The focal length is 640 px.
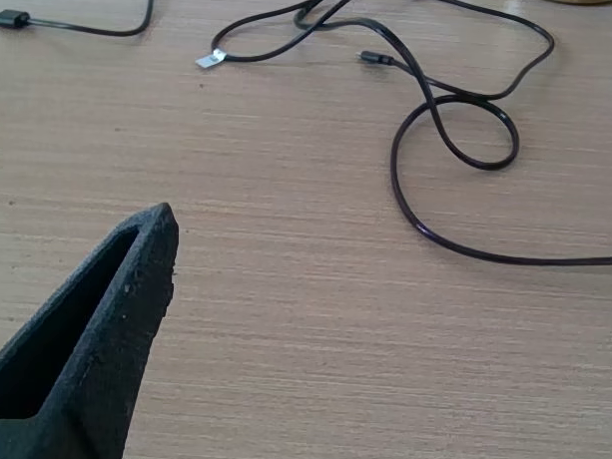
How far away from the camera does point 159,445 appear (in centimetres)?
25.3

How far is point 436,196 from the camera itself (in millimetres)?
341

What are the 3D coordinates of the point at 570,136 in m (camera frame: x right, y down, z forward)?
(0.159, -0.056, 0.372)

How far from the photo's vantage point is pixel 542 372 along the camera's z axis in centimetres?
26.8

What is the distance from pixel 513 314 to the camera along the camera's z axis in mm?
289

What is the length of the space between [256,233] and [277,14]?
20.4 cm

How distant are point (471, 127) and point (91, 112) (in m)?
0.223

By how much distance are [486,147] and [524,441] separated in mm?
178

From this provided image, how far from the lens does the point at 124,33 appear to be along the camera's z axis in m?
0.440

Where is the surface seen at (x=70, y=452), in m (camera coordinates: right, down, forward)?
(-0.027, 0.026, 0.077)

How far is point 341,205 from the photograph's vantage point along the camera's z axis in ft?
1.107

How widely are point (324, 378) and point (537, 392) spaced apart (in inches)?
3.56

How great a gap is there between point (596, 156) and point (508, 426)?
185 mm

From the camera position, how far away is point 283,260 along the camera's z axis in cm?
31.4

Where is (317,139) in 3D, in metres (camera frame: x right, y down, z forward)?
(0.008, -0.051, 0.371)

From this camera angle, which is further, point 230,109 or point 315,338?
point 230,109

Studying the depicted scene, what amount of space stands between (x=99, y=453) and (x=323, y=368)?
0.194 metres

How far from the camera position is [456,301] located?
0.967 feet

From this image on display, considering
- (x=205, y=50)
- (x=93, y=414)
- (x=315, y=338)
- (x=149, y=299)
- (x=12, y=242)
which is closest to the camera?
(x=93, y=414)

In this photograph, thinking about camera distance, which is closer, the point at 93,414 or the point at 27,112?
the point at 93,414

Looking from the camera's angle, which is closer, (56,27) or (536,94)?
(536,94)

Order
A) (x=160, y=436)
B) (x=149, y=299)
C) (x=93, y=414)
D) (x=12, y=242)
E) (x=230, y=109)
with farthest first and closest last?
(x=230, y=109), (x=12, y=242), (x=160, y=436), (x=149, y=299), (x=93, y=414)

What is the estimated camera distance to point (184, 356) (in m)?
0.279
